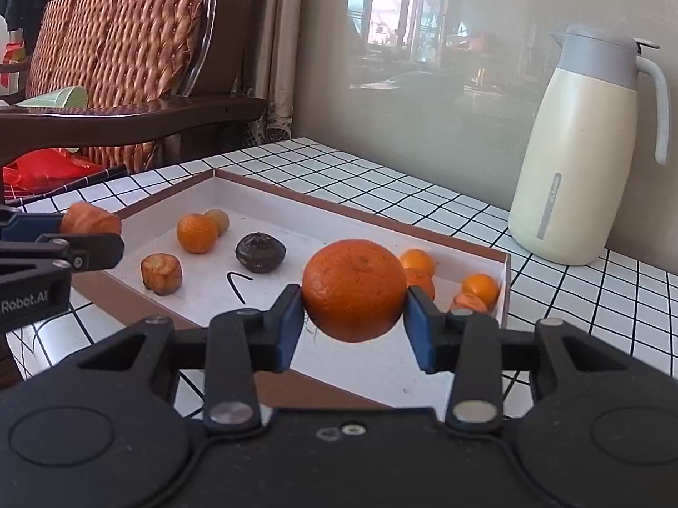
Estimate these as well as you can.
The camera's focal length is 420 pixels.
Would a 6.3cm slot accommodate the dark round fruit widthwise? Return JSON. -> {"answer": true}
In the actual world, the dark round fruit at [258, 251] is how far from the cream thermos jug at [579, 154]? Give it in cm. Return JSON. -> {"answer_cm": 34.7}
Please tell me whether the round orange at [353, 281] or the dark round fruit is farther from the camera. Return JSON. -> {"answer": "dark round fruit"}
